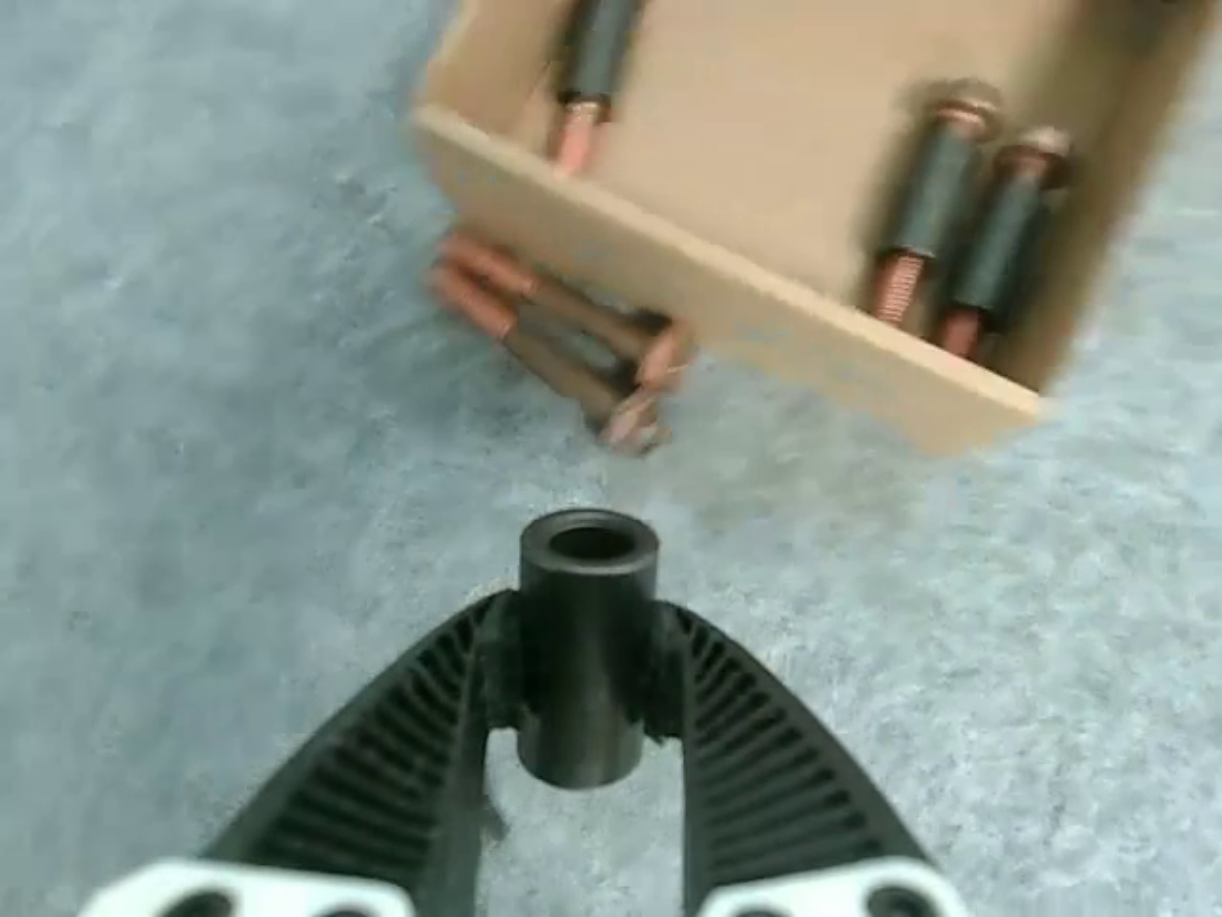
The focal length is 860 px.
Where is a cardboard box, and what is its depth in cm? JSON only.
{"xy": [722, 211], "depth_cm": 23.7}
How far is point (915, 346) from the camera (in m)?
0.18
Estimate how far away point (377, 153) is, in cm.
24.3
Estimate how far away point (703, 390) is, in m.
0.23
